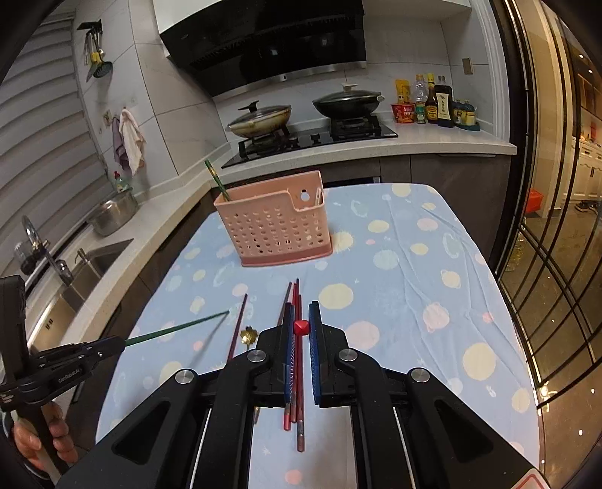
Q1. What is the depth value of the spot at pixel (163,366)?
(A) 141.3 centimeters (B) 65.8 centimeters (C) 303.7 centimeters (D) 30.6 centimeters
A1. D

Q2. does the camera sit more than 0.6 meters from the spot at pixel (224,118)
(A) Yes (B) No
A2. A

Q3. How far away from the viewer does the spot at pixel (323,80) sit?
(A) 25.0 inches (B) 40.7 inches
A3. B

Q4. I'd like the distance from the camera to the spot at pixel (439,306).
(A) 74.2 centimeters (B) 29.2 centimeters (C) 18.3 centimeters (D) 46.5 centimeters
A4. B

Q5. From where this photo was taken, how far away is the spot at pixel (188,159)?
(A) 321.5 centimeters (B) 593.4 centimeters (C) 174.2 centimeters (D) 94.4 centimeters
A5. D

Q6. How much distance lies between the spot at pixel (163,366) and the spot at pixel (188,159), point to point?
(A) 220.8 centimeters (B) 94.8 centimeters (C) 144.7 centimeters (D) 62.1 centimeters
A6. B

